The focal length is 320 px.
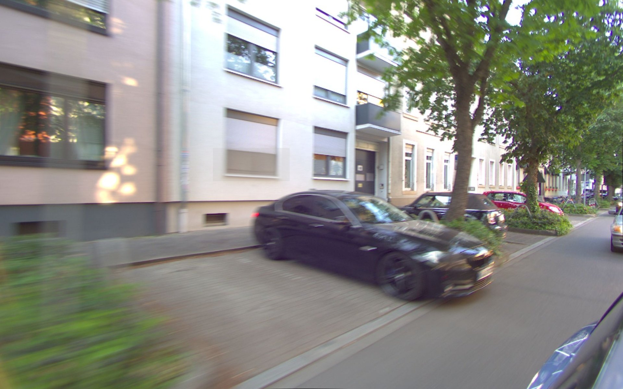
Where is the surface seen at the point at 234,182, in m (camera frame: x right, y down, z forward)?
(-2.24, -0.26, 9.83)

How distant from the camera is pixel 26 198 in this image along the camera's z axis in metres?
6.55

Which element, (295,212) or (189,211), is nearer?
(295,212)

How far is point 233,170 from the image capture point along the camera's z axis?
32.7ft

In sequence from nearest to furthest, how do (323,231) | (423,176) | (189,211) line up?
(323,231)
(189,211)
(423,176)

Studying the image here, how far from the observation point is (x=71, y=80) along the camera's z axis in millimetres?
2195

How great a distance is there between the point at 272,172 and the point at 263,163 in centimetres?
44

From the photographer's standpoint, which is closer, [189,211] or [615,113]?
[189,211]

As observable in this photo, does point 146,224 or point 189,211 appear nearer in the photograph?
point 146,224

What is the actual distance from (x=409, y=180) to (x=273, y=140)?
9.65 meters

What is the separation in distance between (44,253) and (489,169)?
28112 mm

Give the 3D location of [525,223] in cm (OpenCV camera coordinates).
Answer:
(809, 115, 1192)

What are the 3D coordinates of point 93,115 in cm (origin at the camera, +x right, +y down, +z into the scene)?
(-519, -175, 782)

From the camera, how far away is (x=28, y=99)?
895 centimetres

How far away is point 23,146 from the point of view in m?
10.8

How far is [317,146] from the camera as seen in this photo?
12446 millimetres

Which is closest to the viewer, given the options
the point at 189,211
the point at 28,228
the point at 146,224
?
the point at 28,228

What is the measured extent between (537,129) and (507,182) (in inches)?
780

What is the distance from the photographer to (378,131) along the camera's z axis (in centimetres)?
1478

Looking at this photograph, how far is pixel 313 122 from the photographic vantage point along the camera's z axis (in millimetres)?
12099

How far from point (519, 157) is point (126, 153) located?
542 inches

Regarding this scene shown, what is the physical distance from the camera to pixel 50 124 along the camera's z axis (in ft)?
36.6

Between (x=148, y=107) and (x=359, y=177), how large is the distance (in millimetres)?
9774
